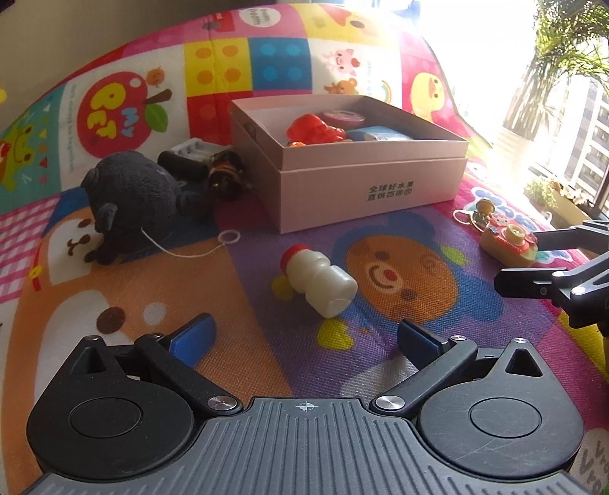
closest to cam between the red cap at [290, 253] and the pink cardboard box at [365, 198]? The red cap
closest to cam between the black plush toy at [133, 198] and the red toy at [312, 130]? The black plush toy
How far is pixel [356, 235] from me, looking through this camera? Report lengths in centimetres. About 22.4 cm
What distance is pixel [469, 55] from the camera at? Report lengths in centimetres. About 154.2 cm
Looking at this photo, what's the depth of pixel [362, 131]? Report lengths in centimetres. About 28.8 cm
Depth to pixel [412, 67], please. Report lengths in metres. About 0.472 m
